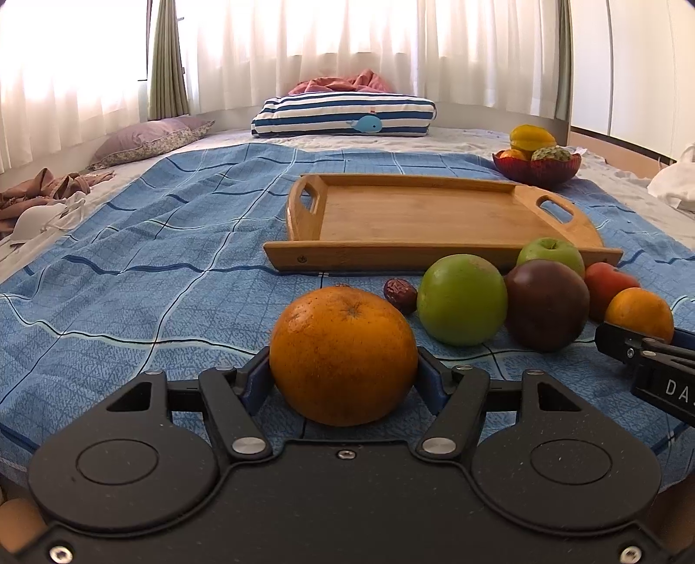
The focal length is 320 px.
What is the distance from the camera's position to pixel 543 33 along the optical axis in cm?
121.9

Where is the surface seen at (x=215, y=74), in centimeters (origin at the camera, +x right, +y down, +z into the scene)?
(-73.1, -110.8, 145.0)

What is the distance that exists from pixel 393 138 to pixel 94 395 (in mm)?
1144

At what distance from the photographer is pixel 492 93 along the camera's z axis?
145.7cm

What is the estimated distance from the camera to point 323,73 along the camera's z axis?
149.6cm

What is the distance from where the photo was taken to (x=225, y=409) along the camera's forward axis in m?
0.074

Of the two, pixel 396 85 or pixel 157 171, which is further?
pixel 396 85

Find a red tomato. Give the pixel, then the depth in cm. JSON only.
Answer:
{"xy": [608, 283], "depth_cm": 19.4}

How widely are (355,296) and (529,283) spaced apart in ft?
0.374

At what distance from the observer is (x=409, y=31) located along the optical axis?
1.336 meters

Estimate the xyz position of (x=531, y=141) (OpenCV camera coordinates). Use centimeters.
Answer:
(40.9, -29.4, 59.2)

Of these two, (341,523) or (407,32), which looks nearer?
(341,523)

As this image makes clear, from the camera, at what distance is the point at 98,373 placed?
0.501 feet

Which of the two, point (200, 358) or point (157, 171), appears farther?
point (157, 171)

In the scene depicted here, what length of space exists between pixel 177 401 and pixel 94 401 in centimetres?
11.2

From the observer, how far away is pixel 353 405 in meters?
0.112

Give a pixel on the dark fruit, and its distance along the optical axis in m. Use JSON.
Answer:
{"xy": [546, 303], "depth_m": 0.167}

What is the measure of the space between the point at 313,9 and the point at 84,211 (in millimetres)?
1573

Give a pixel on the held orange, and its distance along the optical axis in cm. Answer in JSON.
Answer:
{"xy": [343, 360], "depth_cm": 11.1}

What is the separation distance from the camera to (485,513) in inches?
1.56
